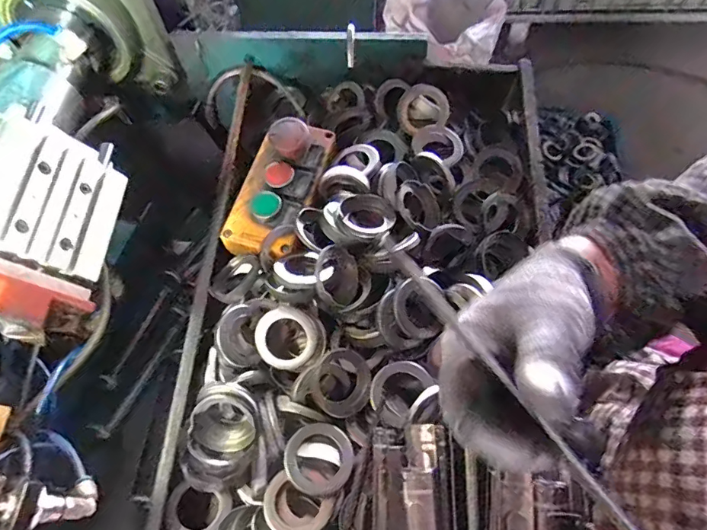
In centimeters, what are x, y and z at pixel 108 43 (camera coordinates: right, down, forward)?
(-26.5, -24.0, 51.3)

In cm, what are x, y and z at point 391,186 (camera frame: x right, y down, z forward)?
(3.5, -7.4, 45.3)

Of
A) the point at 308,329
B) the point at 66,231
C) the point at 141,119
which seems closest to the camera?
the point at 66,231

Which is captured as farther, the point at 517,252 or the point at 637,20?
the point at 637,20

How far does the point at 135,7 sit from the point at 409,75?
302 millimetres

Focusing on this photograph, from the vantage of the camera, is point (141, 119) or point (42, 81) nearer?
point (42, 81)

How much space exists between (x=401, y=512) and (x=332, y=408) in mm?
93

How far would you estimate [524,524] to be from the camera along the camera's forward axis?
1.090 feet

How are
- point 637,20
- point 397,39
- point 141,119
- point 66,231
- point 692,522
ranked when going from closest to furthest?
point 692,522, point 66,231, point 397,39, point 141,119, point 637,20

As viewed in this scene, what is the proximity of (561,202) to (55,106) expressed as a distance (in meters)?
0.98

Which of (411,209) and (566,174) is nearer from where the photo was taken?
(411,209)

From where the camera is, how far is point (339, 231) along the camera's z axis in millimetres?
443

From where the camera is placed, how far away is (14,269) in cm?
29.3

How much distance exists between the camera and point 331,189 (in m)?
0.47

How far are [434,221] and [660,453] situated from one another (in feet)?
0.93

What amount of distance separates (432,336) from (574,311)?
18.9cm

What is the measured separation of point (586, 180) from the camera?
1086mm

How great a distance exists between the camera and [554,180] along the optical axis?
3.626 feet

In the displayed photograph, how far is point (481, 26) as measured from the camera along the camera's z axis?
3.431 ft

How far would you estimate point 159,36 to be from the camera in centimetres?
53.3

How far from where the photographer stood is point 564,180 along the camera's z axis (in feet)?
3.58

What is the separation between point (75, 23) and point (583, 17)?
1411 mm

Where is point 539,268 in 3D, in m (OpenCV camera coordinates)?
(0.102, 0.002, 0.266)
